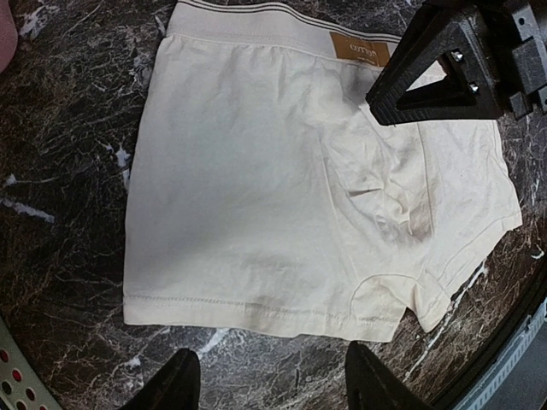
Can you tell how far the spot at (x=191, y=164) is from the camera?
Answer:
Approx. 16.7 centimetres
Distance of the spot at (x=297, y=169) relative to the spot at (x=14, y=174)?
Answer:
Approx. 18.2 centimetres
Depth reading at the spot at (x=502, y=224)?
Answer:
Approx. 25.1 centimetres
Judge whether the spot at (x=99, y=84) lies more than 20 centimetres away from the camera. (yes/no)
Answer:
No
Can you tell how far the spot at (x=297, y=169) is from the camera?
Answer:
Approx. 18.4 centimetres
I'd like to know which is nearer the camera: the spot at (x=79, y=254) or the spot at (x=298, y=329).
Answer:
The spot at (x=79, y=254)
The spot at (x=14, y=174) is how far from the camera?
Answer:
Approx. 13.5 centimetres
